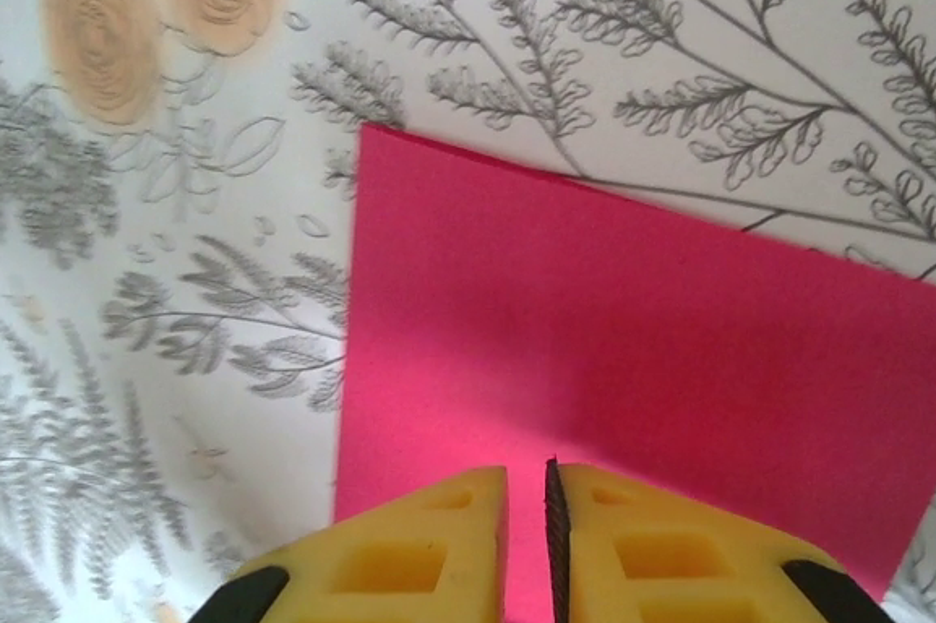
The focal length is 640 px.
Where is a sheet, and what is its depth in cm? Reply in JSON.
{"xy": [649, 333], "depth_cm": 9.3}
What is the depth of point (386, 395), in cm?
12.1
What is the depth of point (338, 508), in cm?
13.7
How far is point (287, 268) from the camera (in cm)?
12.6
